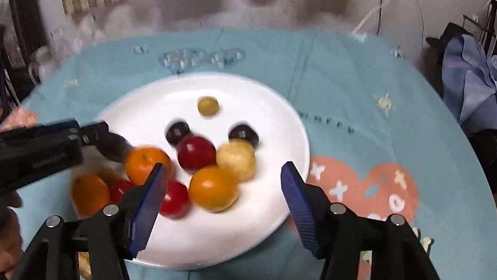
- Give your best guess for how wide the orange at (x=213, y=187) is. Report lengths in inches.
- I'd estimate 1.6 in.
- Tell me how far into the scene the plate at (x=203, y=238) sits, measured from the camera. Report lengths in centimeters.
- 15.8 cm, roughly.
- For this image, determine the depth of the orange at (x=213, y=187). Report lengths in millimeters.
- Looks like 168 mm.
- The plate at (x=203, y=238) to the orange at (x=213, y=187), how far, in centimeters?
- 4.6 cm or so.
